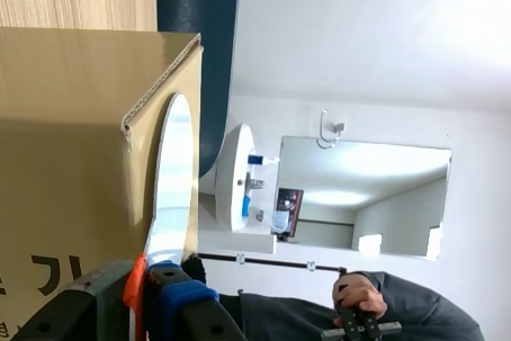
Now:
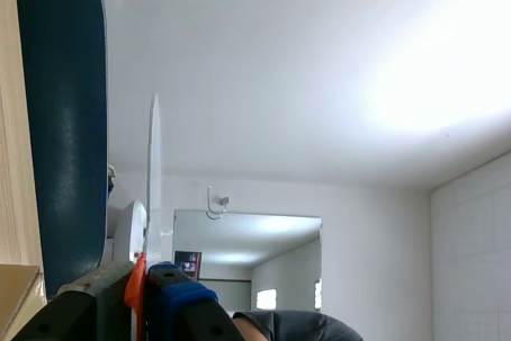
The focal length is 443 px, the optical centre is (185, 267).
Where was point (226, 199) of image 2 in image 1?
[341, 126]
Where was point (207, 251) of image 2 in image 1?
[311, 188]
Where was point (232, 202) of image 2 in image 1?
[348, 129]
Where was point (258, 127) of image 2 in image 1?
[391, 40]
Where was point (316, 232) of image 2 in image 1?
[443, 168]
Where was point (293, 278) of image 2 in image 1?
[404, 222]
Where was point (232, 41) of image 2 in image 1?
out of view
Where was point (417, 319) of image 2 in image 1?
out of view
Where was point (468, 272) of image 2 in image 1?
out of view
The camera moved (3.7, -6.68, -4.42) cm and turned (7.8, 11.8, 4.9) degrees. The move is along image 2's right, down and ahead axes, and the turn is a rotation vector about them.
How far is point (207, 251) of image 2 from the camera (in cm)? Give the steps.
Same point in image 1: (311, 188)
Lens distortion: small
Without the rotation = (311, 188) rotated by (-7.8, -11.8, -4.9) degrees = (211, 245)
Parallax in y = 245 - 251 = -6 px, too small to triangulate
Depth ≈ 313.7 cm
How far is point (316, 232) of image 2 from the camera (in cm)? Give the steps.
Same point in image 1: (443, 168)
Lens distortion: small
Without the rotation = (443, 168) rotated by (-7.8, -11.8, -4.9) degrees = (323, 220)
Parallax in y = 220 - 232 = -12 px
Pixels from centre = 220 - 267 = -47 px
Depth = (focal length · move down - pixels from centre · move ahead) / parallax = (443 · (-6.68) - (-47) · (-4.42)) / (-12) = (-2959.24 - 207.74) / (-12) = -3166.98 / (-12) = 263.9 cm
